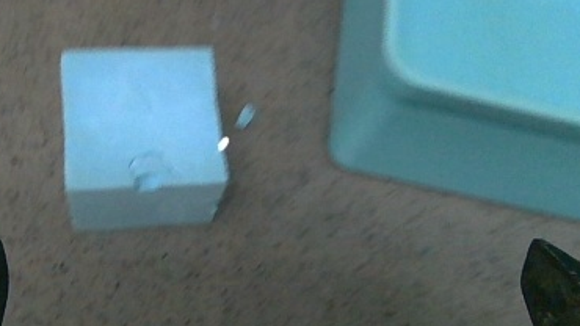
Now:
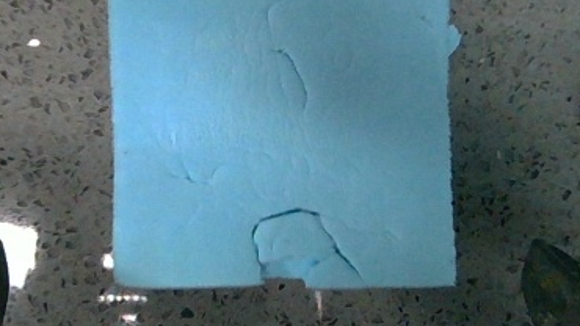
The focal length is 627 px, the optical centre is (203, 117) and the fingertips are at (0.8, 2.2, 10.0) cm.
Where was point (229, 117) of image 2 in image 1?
[117, 115]
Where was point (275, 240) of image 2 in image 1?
[141, 166]
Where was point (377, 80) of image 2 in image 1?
[182, 96]
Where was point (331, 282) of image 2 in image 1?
[168, 182]
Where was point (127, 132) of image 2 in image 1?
[71, 123]
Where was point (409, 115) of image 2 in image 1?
[199, 110]
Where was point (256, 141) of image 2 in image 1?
[130, 125]
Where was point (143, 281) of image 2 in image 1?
[79, 187]
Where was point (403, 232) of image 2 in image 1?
[199, 157]
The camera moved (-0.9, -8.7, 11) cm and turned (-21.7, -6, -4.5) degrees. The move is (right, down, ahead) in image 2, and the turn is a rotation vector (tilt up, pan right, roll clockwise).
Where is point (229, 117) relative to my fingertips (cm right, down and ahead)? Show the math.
In image 1: (117, 115)
Lens distortion: small
With the camera's turn undone = (117, 115) rotated by (21.7, 6, 4.5) degrees = (190, -138)
Disparity in y = -138 - 117 = -255 px
Pixels from centre = -138 - 117 = -255 px
Depth = (focal length * move down - pixels from centre * move ahead) / disparity = (627 * (-8.7) - (-255) * 11) / (-255) = (-5454.9 - (-2805)) / (-255) = -2649.9 / (-255) = 10.4 cm
Right of the camera = (x - centre x) * depth / focal length = (229 - 203) * 10.4 / 627 = 0.4 cm
Down from the camera = (y - centre y) * depth / focal length = (117 - 117) * 10.4 / 627 = 0.0 cm
Offset = (right, down, depth) - fingertips = (0.4, 0.0, 10.4) - (0.8, 2.2, 10.0) = (-0.4, -2.2, 0.4) cm
Between the fingers? maybe
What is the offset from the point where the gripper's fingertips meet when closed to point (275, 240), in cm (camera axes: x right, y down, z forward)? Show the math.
In image 1: (141, 166)
Lens distortion: small
With the camera's turn undone = (141, 166) rotated by (21.7, 6, 4.5) degrees = (212, -80)
Disparity in y = -80 - 240 = -320 px
Pixels from centre = -80 - 117 = -197 px
Depth = (focal length * move down - pixels from centre * move ahead) / disparity = (627 * (-8.7) - (-197) * 11) / (-320) = (-5454.9 - (-2167)) / (-320) = -3287.9 / (-320) = 10.3 cm
Right of the camera = (x - centre x) * depth / focal length = (275 - 203) * 10.3 / 627 = 1.2 cm
Down from the camera = (y - centre y) * depth / focal length = (240 - 117) * 10.3 / 627 = 2.0 cm
Offset = (right, down, depth) - fingertips = (1.2, 2.0, 10.3) - (0.8, 2.2, 10.0) = (0.4, -0.2, 0.3) cm
Between the fingers? yes
